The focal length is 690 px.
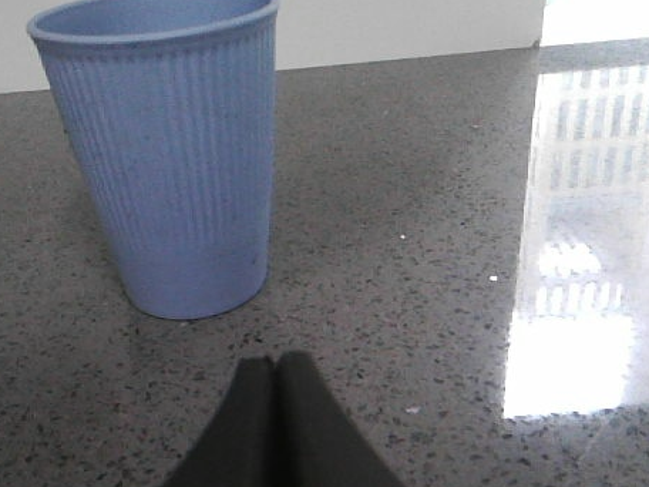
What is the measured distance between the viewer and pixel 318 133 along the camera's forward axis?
0.425m

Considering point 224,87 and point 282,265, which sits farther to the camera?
point 282,265

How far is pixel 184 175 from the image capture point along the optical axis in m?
0.221

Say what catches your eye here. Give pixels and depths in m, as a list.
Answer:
- blue cup (171, 147): 0.215 m

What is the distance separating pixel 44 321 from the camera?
0.858ft

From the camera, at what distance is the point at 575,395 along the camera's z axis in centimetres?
21.9

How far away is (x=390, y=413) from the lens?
0.214 meters

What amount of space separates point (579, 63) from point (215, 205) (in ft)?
1.210

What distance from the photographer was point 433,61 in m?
0.539

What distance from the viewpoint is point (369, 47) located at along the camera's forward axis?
549 mm

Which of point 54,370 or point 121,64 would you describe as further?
point 54,370

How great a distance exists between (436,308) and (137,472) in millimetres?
120

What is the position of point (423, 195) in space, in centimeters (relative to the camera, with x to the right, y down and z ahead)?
(4.8, -2.3, 34.3)

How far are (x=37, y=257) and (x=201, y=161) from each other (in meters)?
0.126

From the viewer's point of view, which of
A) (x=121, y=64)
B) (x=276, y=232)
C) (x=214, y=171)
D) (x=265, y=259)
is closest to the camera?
(x=121, y=64)

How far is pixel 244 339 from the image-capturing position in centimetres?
24.7

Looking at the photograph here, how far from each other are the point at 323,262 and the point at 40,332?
0.374 feet

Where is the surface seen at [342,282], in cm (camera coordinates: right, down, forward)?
(0.7, 1.5, 27.7)
